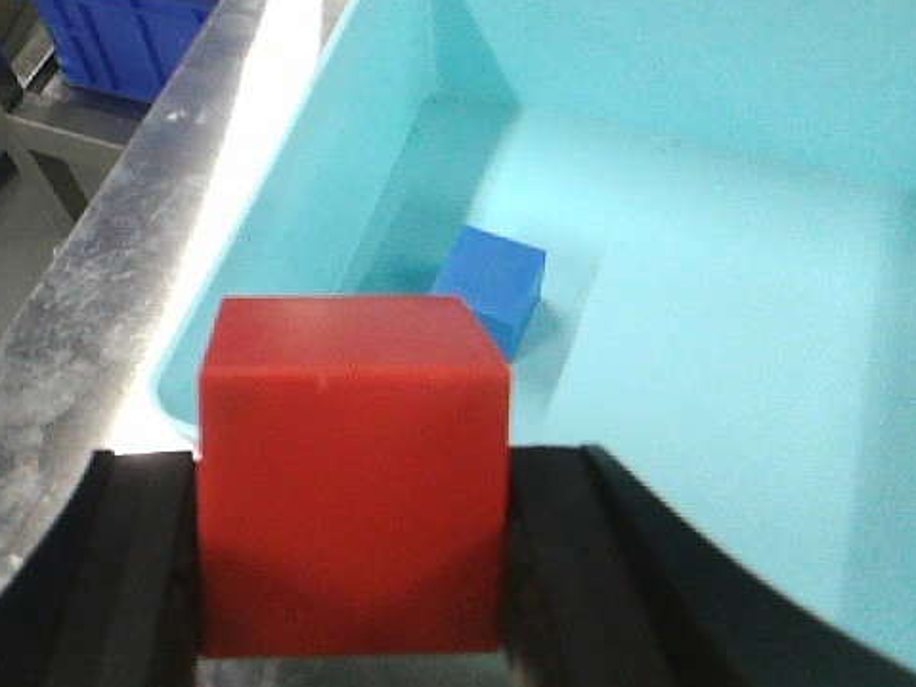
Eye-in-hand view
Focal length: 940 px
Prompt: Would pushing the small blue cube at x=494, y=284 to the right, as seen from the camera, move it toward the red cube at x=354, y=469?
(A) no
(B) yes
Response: A

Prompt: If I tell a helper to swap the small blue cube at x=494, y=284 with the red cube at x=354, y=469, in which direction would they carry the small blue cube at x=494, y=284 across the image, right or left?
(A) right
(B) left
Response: B

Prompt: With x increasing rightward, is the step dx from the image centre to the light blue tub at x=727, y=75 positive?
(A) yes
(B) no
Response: A

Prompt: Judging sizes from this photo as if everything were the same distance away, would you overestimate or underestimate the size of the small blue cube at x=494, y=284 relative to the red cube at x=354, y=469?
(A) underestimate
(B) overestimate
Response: A

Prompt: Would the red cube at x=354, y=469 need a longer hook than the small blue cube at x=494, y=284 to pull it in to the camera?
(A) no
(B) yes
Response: A

